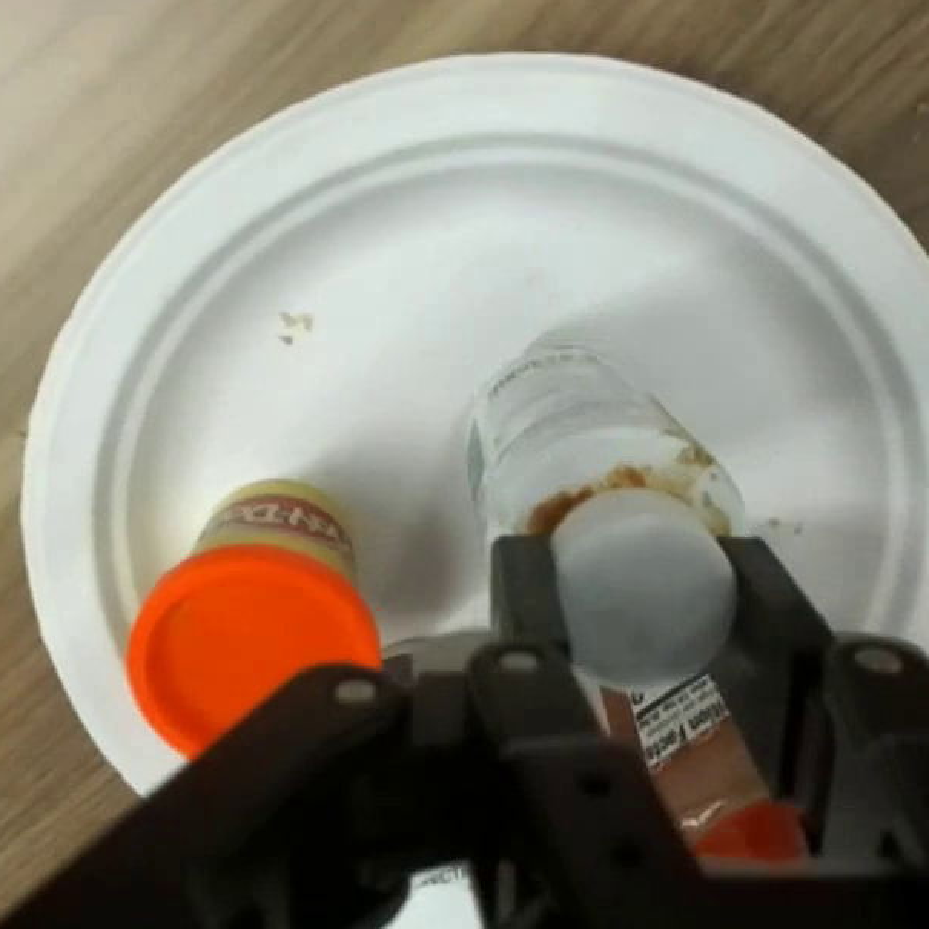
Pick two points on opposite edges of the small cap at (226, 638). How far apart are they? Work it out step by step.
Real span: about 4.9 cm
Edges: (131, 686), (347, 580)
Apparent span = sqrt((347 - 131)^2 + (686 - 580)^2) = 241 px
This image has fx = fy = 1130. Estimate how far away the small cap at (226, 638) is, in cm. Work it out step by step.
Depth = focal length * real span / apparent span = 1130 * 4.9 / 241 = 23.0 cm
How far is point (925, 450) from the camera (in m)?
0.252
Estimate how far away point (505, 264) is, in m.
0.251
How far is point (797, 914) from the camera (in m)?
0.091
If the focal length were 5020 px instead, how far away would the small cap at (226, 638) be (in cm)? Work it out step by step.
Depth = focal length * real span / apparent span = 5020 * 4.9 / 241 = 102.1 cm
